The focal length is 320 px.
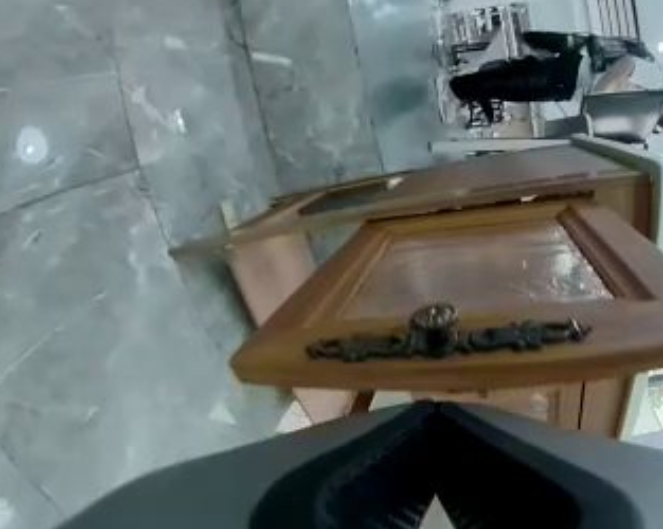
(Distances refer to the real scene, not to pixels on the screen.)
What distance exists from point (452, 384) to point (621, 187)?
34.7cm

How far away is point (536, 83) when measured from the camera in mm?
1696

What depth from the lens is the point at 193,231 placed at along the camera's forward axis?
2.045 ft

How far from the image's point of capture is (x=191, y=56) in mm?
612

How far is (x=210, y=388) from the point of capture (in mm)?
611

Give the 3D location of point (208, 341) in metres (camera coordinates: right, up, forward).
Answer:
(-0.239, -0.146, 0.627)

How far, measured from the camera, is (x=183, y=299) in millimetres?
596

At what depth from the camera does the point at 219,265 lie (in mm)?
666

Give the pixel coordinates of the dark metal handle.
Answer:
[435, 335]

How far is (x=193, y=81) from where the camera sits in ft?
2.047

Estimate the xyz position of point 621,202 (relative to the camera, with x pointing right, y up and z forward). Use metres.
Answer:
(0.341, 0.076, 0.275)

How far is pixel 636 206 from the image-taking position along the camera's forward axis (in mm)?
267
